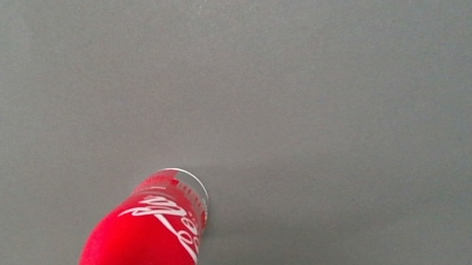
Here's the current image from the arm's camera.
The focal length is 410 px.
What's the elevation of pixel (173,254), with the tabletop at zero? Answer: 12.3 cm
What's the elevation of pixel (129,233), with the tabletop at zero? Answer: 12.5 cm
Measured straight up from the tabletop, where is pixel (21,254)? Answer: 0.0 cm
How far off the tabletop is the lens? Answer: 28.1 cm
